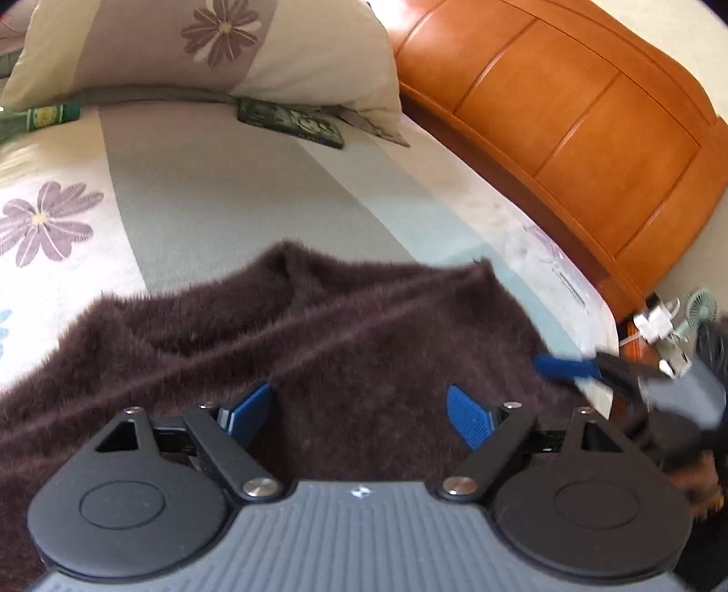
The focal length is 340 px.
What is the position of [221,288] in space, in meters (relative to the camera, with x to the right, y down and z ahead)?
(-0.089, -0.009, 0.200)

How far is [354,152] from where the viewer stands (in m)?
0.448

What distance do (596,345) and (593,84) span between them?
0.543m

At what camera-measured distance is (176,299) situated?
0.179m

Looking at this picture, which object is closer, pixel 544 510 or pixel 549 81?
pixel 544 510

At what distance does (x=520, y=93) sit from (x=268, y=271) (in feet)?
2.328

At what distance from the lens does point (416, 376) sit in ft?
0.681

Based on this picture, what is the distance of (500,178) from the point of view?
67.3cm

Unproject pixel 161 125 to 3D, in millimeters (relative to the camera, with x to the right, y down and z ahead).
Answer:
(-236, -206, 304)

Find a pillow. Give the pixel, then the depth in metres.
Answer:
[218,50], 0.318 metres

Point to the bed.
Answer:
(218, 191)

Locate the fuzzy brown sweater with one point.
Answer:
[317,346]

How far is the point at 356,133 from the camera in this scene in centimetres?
49.9

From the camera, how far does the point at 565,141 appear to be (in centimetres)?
56.7

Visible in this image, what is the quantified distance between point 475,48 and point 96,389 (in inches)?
35.76

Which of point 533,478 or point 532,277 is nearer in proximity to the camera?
point 533,478

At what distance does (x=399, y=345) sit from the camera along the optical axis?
0.217 m

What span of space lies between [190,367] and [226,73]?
0.410 metres

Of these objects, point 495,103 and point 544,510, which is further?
point 495,103

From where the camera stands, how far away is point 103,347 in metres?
0.136
